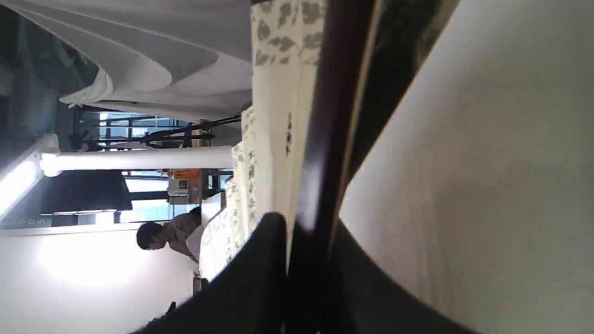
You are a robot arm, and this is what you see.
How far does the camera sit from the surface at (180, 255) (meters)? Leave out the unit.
3.86
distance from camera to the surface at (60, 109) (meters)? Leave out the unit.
5.99
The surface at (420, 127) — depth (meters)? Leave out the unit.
0.31
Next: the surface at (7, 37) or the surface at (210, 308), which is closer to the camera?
surface at (210, 308)
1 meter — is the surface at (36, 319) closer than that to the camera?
no
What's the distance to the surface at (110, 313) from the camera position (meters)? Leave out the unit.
3.55
